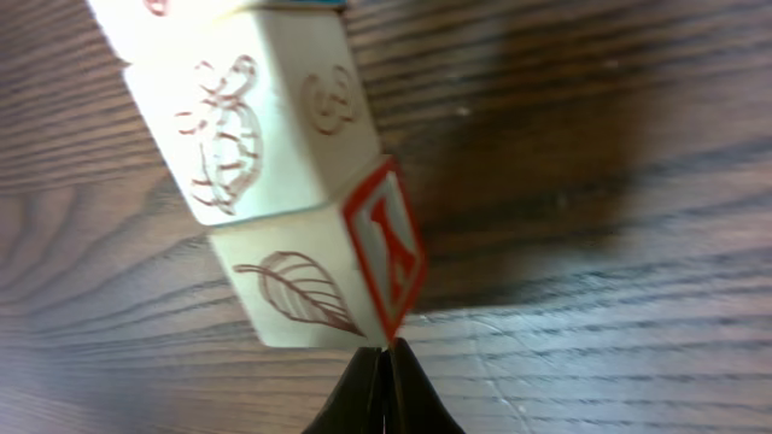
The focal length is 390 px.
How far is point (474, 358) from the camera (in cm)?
10.6
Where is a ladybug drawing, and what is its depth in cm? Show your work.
Location: (221, 122)
Endpoints: (214, 67), (226, 214)
Span in pixels = sqrt((226 - 214)^2 + (214 - 67)^2) = 147 px
Physical span: about 2.5 cm
Distance from the camera = focal length * physical span / span in pixels = 390 * 2.5 / 147 = 6.6 cm
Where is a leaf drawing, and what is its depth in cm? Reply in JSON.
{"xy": [298, 287], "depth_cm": 7.5}
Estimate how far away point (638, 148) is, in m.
0.072
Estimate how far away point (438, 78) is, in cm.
7.8
